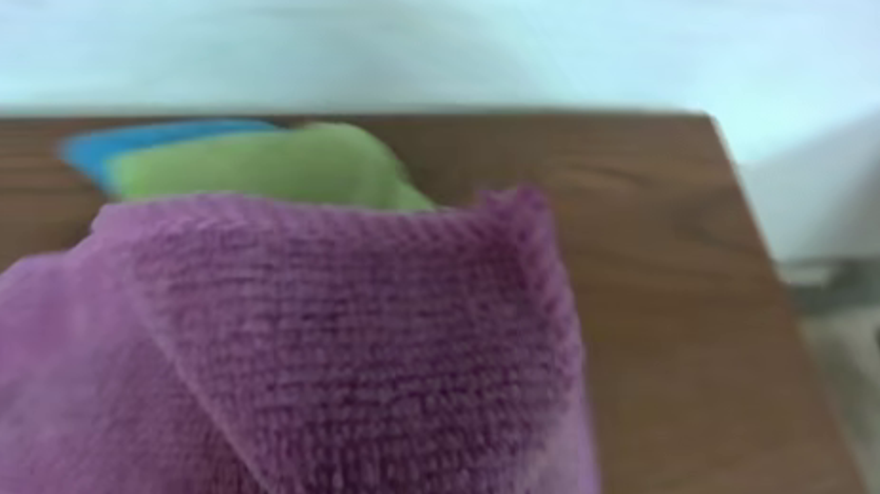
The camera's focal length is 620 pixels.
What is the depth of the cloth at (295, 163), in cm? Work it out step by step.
True size ≈ 14.5 cm
Opposite edges: (117, 156), (401, 168)
Size in the image = √((401 − 117)² + (168 − 156)²) = 284 px
Distance from the camera = focal length × true size / size in the image = 620 × 14.5 / 284 = 31.7 cm
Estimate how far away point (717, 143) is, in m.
0.484
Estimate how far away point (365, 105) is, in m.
0.404
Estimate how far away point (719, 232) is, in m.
0.451
